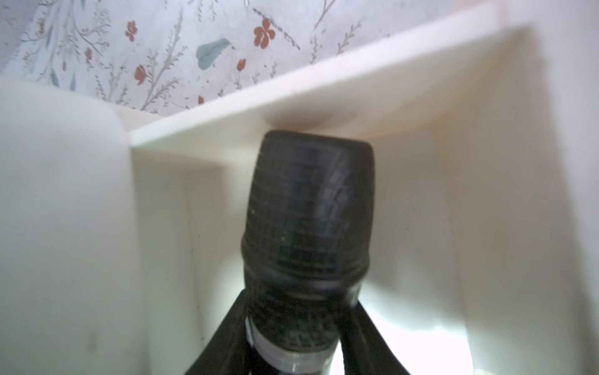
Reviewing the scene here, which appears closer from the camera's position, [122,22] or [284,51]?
[284,51]

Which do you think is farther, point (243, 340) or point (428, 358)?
point (428, 358)

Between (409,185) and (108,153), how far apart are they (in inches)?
4.95

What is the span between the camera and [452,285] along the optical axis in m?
0.102

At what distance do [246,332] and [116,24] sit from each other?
274 millimetres

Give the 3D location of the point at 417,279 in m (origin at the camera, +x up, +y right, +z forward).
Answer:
(-0.046, 0.062, 0.108)

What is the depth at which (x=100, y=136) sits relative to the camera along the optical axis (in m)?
0.065

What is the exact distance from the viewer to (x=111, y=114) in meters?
0.071

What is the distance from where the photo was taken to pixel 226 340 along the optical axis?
6.7 centimetres

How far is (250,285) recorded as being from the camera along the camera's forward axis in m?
0.066

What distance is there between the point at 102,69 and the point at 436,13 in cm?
28.4

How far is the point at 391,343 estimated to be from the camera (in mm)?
114

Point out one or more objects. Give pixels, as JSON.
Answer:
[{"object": "drawer wall", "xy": [323, 97]}]

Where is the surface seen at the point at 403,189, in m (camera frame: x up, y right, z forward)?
(-0.003, 0.055, 0.109)

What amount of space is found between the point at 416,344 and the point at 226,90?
0.608ft

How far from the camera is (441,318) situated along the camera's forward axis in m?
0.105

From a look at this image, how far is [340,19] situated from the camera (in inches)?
4.69
